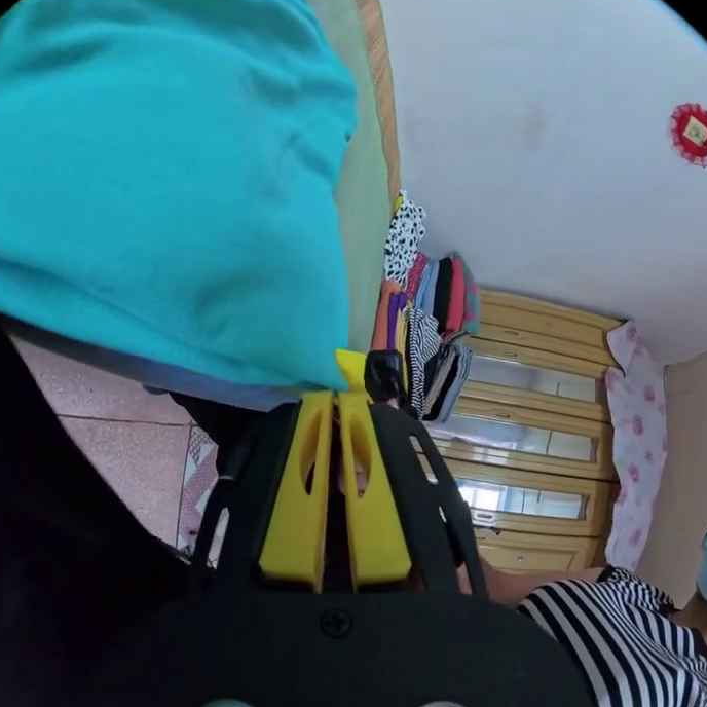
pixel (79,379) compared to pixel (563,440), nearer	pixel (79,379)
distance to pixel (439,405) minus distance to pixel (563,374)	-0.3 m
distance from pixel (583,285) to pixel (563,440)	1.0 m
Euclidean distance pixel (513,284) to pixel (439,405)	1.0 m
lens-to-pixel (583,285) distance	1.5 m
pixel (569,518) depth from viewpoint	1.3 m
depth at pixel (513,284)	1.7 m
